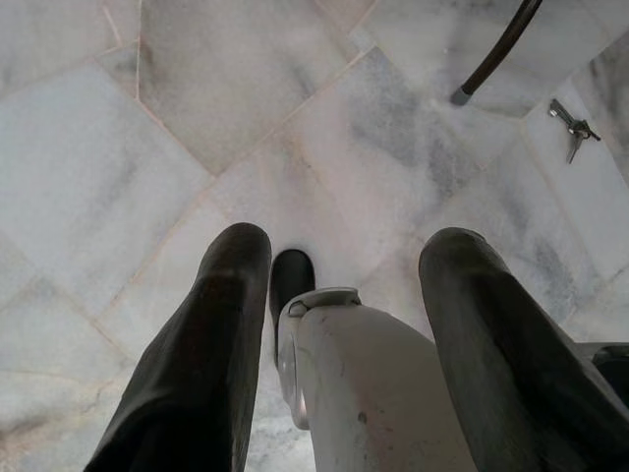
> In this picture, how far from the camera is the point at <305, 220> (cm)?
approx. 64.2 cm
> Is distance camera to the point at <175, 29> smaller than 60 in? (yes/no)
yes
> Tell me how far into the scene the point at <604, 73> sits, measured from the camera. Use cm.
approx. 69.2 cm
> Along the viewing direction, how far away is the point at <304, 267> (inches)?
approx. 24.6 in
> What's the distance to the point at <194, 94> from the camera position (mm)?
approx. 625 mm
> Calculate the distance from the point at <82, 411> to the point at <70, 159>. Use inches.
approx. 15.2 in
